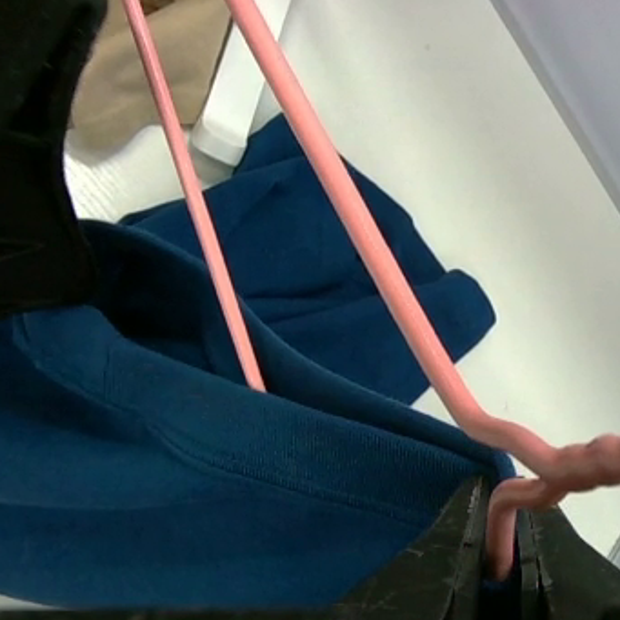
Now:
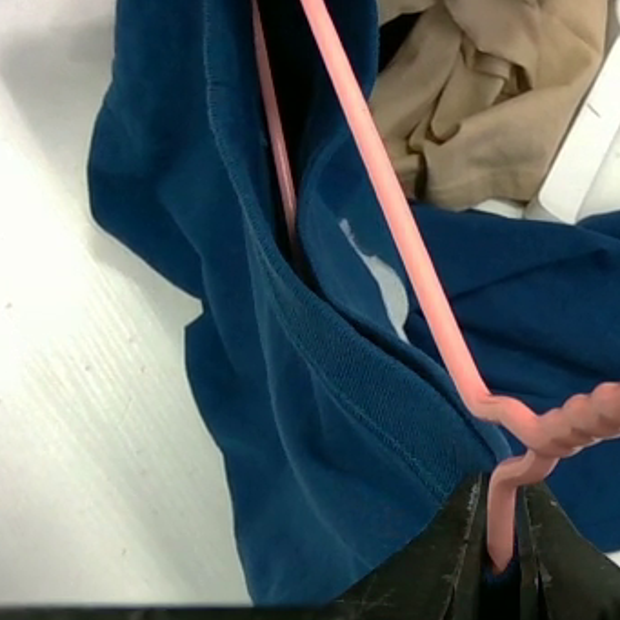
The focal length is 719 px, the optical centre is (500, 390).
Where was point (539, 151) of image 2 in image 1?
[194, 70]
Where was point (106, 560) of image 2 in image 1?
out of view
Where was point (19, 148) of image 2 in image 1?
out of view
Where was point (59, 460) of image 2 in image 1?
out of view
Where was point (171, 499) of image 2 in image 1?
out of view
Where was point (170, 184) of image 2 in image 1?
out of view
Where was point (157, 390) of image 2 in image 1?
out of view
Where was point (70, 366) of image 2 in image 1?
out of view
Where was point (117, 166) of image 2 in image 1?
out of view
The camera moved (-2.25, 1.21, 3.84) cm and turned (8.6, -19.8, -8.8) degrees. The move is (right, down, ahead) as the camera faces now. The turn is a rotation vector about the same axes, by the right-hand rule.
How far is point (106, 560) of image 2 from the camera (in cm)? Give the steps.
In image 1: out of view, so can't triangulate
Depth ≈ 36.6 cm
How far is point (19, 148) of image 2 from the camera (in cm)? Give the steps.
In image 1: out of view, so can't triangulate
Depth ≈ 37.5 cm
